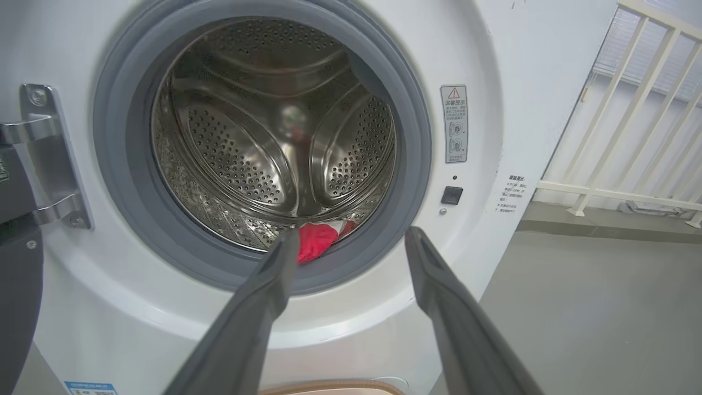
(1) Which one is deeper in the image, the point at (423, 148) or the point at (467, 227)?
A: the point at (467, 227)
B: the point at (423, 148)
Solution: A
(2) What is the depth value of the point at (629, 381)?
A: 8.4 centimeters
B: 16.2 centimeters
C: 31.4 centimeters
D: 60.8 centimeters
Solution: D
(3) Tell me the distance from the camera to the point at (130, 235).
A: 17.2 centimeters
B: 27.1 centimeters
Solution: B
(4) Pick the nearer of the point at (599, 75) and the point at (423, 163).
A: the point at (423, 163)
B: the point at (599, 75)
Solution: A
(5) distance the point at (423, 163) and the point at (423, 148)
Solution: 1.7 centimeters
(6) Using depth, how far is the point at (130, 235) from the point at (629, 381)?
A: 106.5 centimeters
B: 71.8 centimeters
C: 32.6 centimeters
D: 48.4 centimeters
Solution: A
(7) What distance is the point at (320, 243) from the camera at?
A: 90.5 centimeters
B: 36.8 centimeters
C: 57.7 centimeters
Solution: B
